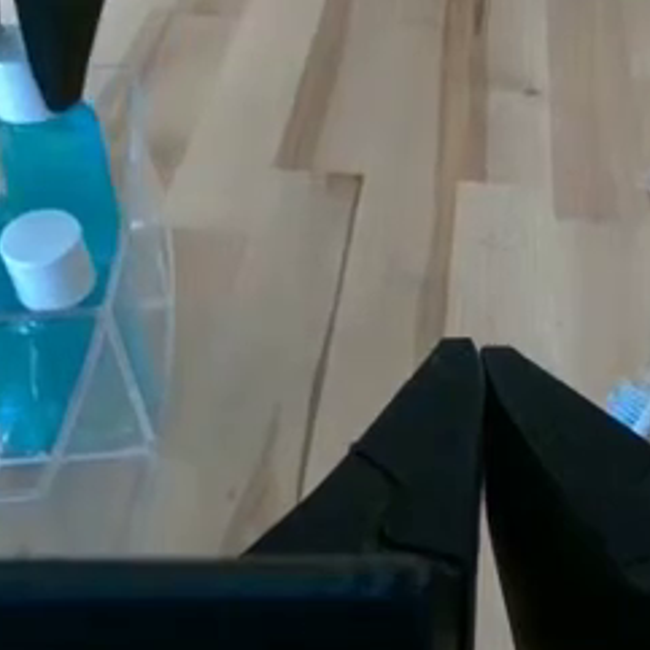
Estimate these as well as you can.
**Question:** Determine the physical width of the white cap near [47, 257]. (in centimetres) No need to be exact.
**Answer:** 2 cm

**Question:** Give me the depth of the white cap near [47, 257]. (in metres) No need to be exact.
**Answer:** 0.24 m

